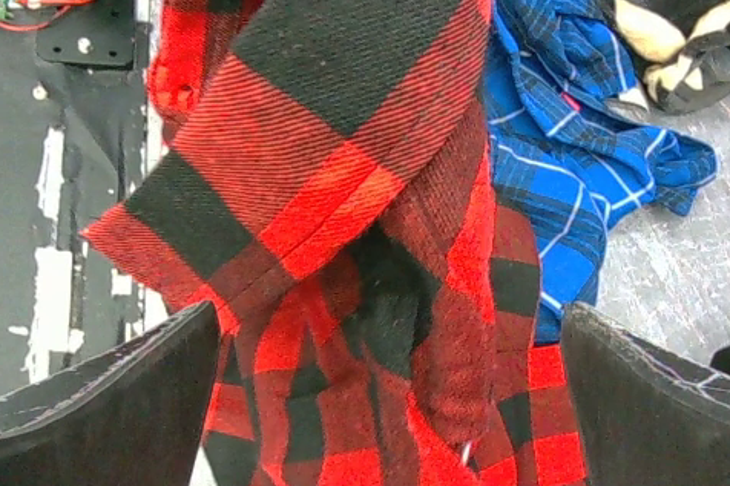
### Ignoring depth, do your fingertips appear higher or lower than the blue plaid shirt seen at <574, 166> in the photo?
The fingertips are lower in the photo.

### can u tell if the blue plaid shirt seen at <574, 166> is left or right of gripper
Confirmed: right.

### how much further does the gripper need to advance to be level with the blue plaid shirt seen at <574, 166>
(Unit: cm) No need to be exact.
Approx. 32 centimetres.

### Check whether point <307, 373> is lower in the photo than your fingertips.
Yes.

